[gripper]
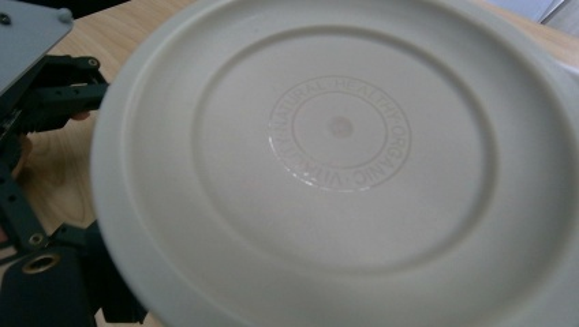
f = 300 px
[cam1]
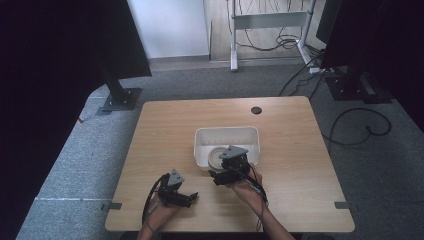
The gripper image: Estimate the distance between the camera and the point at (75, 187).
21.6 cm
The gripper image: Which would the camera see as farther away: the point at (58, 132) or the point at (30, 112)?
The point at (58, 132)
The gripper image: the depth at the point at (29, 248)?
14.0 cm
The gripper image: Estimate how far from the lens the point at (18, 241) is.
13.9 cm
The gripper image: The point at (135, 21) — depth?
35.0 cm
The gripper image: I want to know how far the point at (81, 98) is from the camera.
19.0 cm
